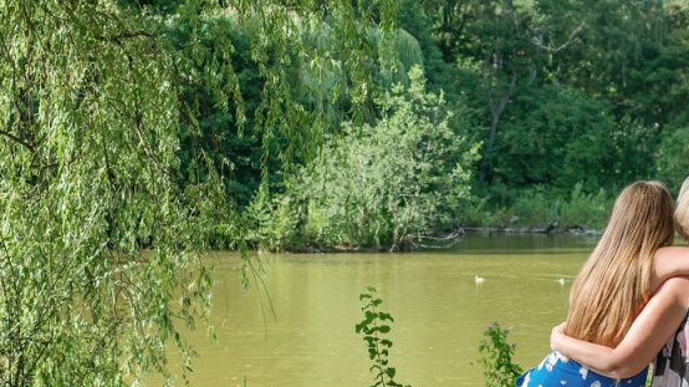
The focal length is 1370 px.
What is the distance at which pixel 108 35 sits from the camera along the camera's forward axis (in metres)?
6.14

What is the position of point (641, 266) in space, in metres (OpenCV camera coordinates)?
(0.75, 0.19, 3.42)

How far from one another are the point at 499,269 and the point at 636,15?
747 inches

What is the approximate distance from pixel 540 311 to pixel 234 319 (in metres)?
4.16

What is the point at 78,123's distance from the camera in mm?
5918

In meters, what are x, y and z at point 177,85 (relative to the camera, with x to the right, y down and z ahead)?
(-0.78, -0.50, 6.43)

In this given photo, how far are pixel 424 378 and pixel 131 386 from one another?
5886mm

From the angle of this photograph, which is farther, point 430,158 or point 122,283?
point 430,158

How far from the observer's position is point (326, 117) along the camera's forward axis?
723cm

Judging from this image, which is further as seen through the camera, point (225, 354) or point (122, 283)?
point (225, 354)

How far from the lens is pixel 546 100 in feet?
133

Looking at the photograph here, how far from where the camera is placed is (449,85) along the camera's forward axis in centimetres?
3815

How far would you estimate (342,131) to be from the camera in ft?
29.0

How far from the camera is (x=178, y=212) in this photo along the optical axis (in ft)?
20.7

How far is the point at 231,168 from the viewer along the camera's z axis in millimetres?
6812

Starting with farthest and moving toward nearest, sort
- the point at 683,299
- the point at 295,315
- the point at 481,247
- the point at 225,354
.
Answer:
1. the point at 481,247
2. the point at 295,315
3. the point at 225,354
4. the point at 683,299

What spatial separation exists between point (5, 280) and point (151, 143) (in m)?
1.31

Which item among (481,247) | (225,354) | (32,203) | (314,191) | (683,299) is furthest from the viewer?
(481,247)

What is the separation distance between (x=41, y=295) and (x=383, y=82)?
84.5ft

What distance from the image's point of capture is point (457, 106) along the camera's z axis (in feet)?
121

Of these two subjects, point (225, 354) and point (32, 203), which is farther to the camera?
point (225, 354)

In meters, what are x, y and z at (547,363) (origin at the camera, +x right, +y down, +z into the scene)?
(0.53, 0.45, 3.57)

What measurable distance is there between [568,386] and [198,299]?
3.31m
